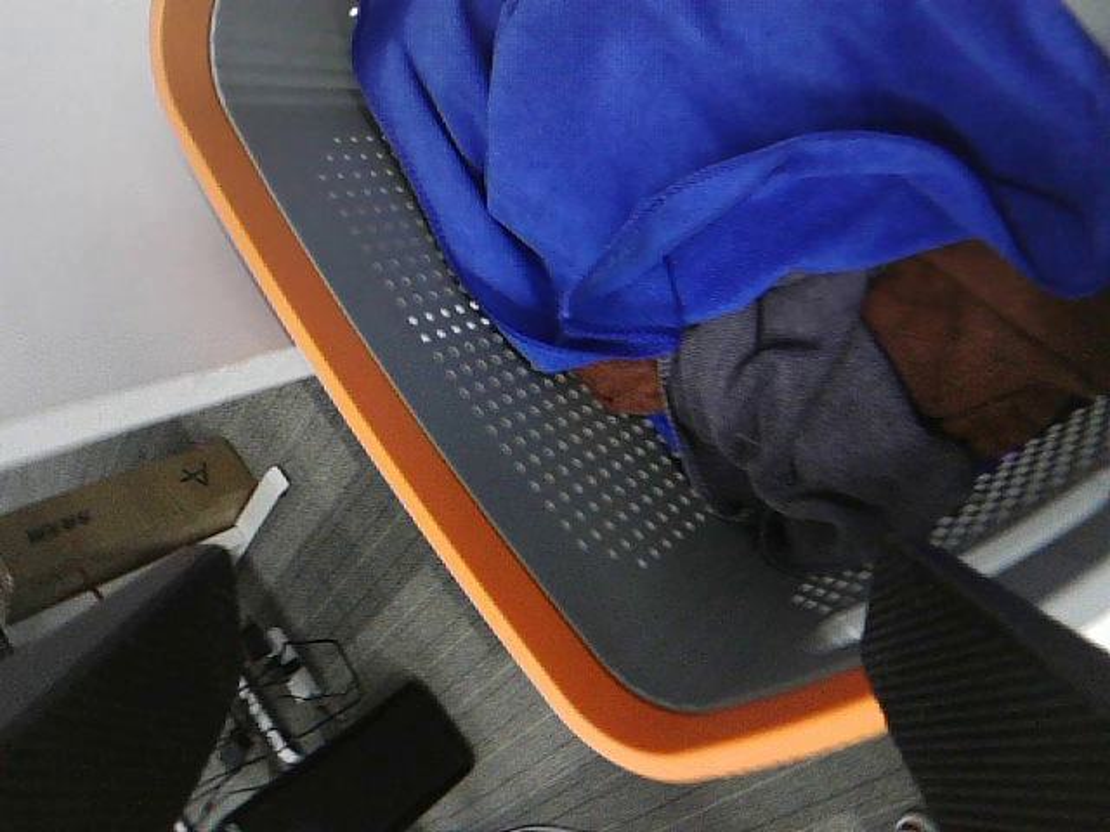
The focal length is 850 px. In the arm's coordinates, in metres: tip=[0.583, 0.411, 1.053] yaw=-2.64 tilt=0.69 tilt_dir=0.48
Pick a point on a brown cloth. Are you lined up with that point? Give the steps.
Brown cloth: pixel (989, 340)
Spot straight below the gripper: (1010, 276)
Offset right in the picture ≈ -0.001 m
Offset up in the picture ≈ -0.023 m
Picture right, in the arm's axes = (cos(yaw), sin(yaw)) = (cos(-2.64), sin(-2.64)) = (-0.877, -0.481)
Picture up, in the arm's axes = (-sin(yaw), cos(yaw)) = (0.481, -0.877)
Move = offset right × picture right + offset up × picture up = -0.001 × (-0.877, -0.481) + (-0.023) × (0.481, -0.877) = (-0.010, 0.021) m
Goal = tip + move = (0.583, 0.411) + (-0.010, 0.021) = (0.573, 0.432) m
Length of the move = √((-0.010)² + 0.021²) = 0.023 m
Lined up (within 0.02 m)? 0.023 ≥ 0.02, so no
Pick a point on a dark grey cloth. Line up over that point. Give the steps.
Dark grey cloth: pixel (798, 418)
Spot straight below the gripper: (1010, 276)
Offset right in the picture ≈ -0.061 m
Offset up in the picture ≈ -0.065 m
Picture right, in the arm's axes = (cos(yaw), sin(yaw)) = (cos(-2.64), sin(-2.64)) = (-0.877, -0.481)
Picture up, in the arm's axes = (-sin(yaw), cos(yaw)) = (0.481, -0.877)
Move = offset right × picture right + offset up × picture up = -0.061 × (-0.877, -0.481) + (-0.065) × (0.481, -0.877) = (0.022, 0.086) m
Goal = tip + move = (0.583, 0.411) + (0.022, 0.086) = (0.605, 0.497) m
Length of the move = √(0.022² + 0.086²) = 0.089 m
Already lined up (within 0.02 m)? 0.089 ≥ 0.02, so no
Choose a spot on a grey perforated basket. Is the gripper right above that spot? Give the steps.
Grey perforated basket: pixel (521, 468)
Spot straight below the gripper: (1010, 276)
Offset right in the picture ≈ -0.152 m
Offset up in the picture ≈ -0.091 m
Picture right, in the arm's axes = (cos(yaw), sin(yaw)) = (cos(-2.64), sin(-2.64)) = (-0.877, -0.481)
Picture up, in the arm's axes = (-sin(yaw), cos(yaw)) = (0.481, -0.877)
Move = offset right × picture right + offset up × picture up = -0.152 × (-0.877, -0.481) + (-0.091) × (0.481, -0.877) = (0.090, 0.153) m
Goal = tip + move = (0.583, 0.411) + (0.090, 0.153) = (0.673, 0.564) m
Length of the move = √(0.090² + 0.153²) = 0.178 m
Lined up (within 0.02 m)? 0.178 ≥ 0.02, so no
